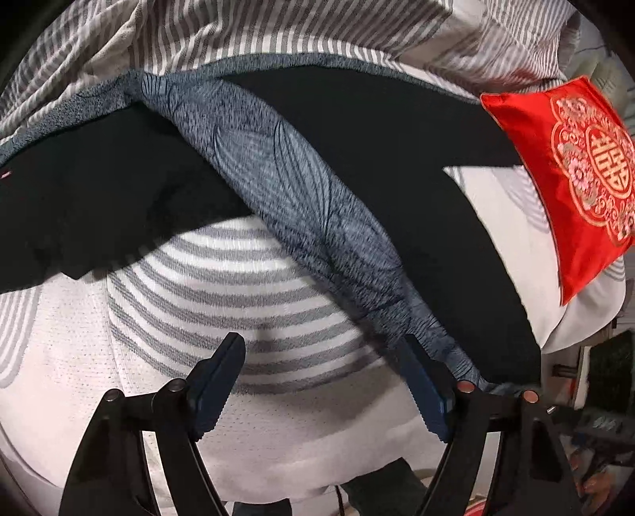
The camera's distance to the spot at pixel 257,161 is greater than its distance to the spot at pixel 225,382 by 30 mm.
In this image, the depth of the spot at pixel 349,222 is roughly 118 mm.
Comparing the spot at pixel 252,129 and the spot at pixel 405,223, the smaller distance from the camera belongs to the spot at pixel 252,129.
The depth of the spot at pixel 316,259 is 128 mm.
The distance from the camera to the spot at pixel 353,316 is 175 mm.
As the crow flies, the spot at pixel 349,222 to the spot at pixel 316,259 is 26 mm.
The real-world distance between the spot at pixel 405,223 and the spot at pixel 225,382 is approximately 123 mm.
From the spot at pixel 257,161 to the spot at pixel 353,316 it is 122 mm.
